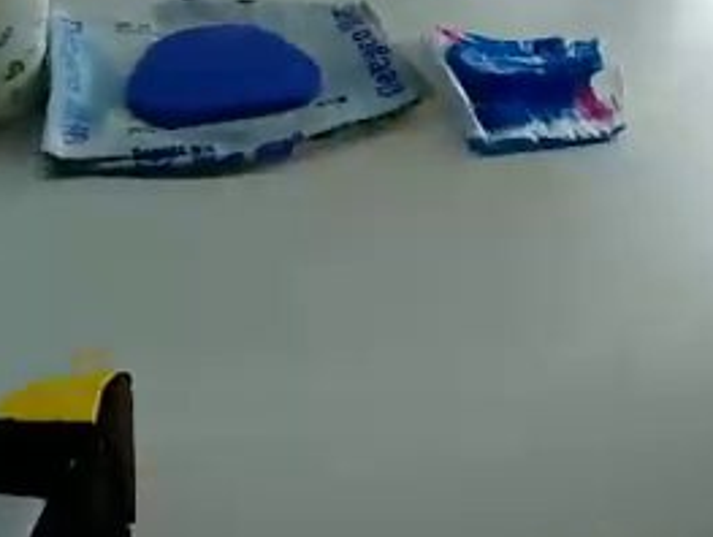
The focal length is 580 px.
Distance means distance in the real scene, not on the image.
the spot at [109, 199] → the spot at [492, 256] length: 19.0 cm
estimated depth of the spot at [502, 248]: 29.0 cm
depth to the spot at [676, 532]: 21.4 cm
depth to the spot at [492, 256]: 28.5 cm
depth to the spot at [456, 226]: 29.1 cm
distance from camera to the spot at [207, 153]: 27.3 cm
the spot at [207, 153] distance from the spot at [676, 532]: 28.6 cm
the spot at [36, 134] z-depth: 26.4 cm
